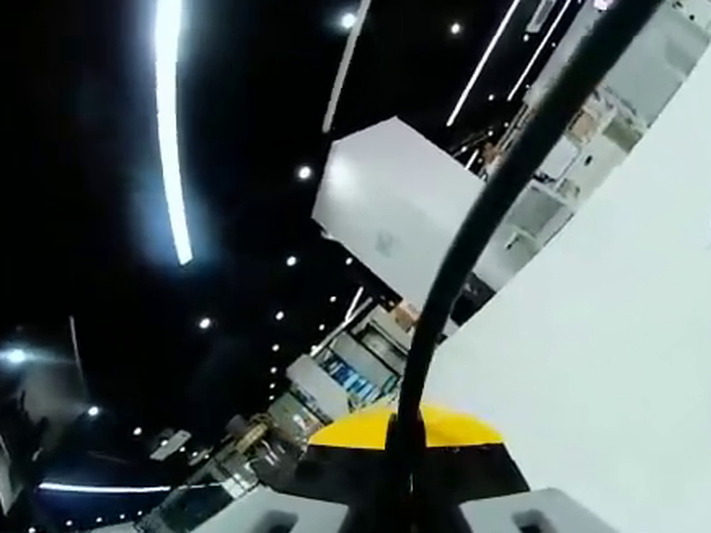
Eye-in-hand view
depth from camera for pixel 537,385
(Unit: millimetres) Just the number.
=> 357
depth from camera for pixel 553,458
(Unit: millimetres) Just the number.
=> 231
depth from camera for pixel 552,31
(Unit: millimetres) Just the number.
=> 3763
depth from camera for pixel 322,127
(Unit: millimetres) Just the number.
=> 3125
